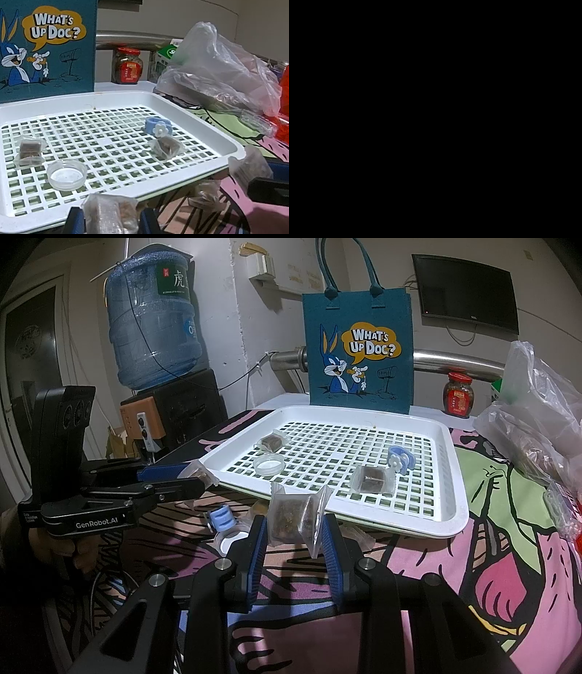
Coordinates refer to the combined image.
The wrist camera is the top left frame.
- Calculate the distance from the surface at (x=14, y=221) to the brown-filled packet located at (x=29, y=150). Tell me briefly.
- 0.108 metres
- Give me the range from the camera to the brown-filled packet located at (x=29, y=150). Tell me briefly.
- Maybe 0.222 metres.
- The surface at (x=183, y=1) to the pale blue flower-shaped clip located at (x=156, y=126), how far? Tell me briefly.
- I get 2.024 metres.
